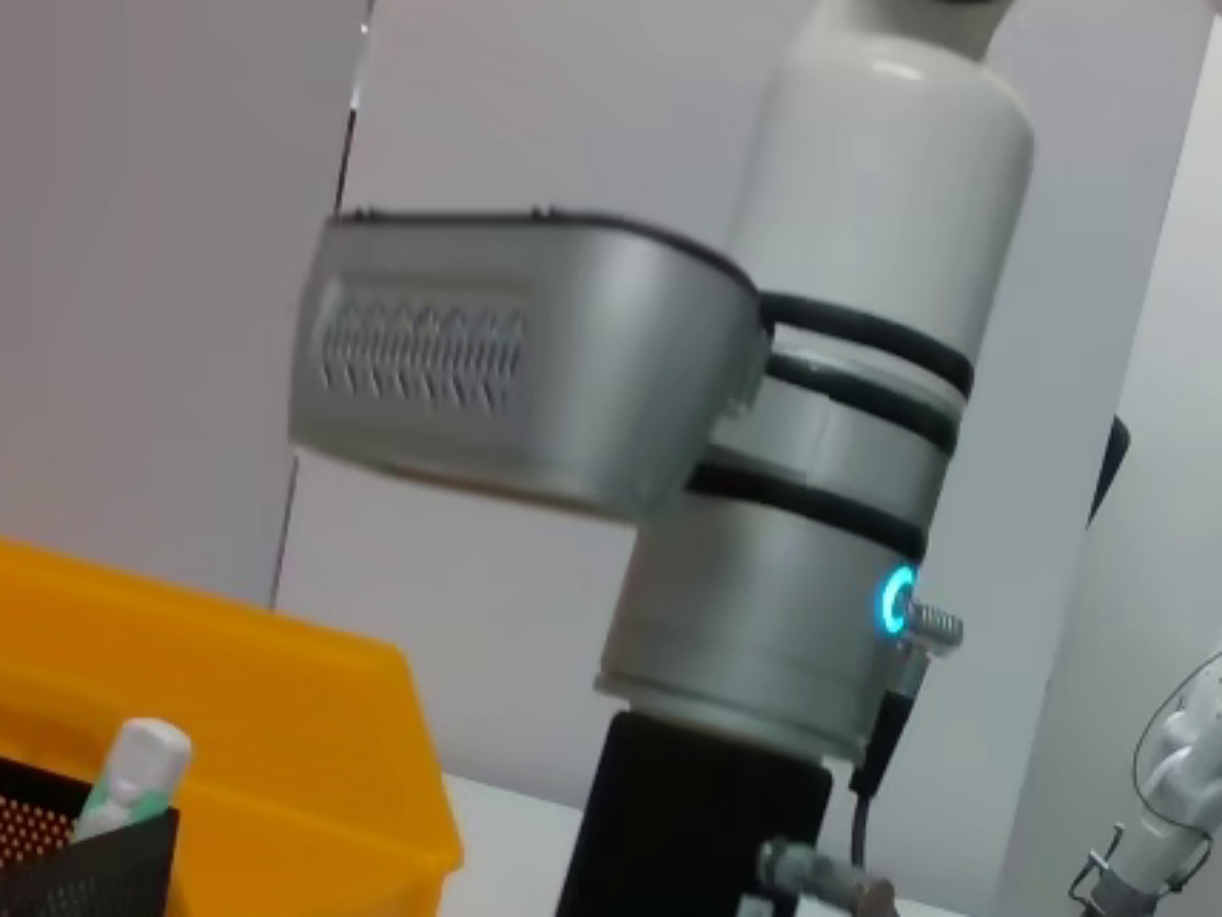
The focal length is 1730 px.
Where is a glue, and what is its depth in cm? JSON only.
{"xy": [129, 773], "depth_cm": 36.3}
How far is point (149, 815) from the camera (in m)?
0.369
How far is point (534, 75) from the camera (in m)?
0.840
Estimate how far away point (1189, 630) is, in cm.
249.2
